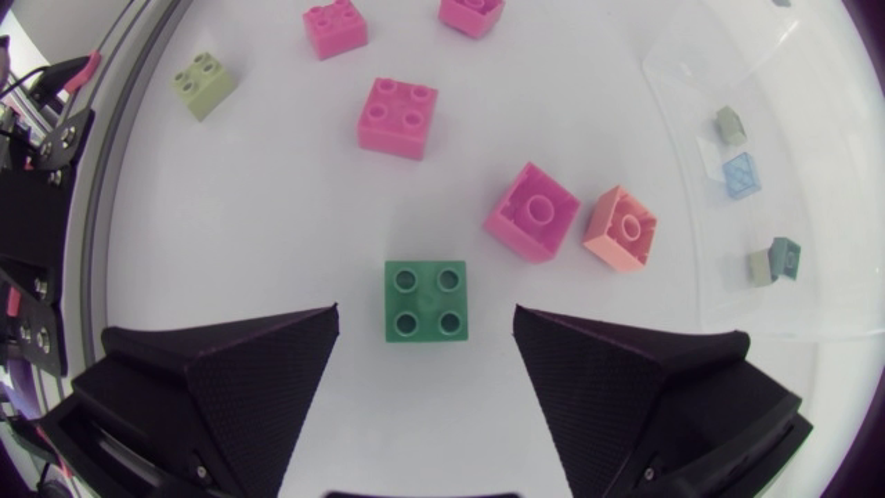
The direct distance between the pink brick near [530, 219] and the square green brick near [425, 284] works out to 5.1 cm.
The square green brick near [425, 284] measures 3.0 cm across.
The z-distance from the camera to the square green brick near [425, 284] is 11.8 cm.
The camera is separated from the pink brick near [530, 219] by 12.7 cm.
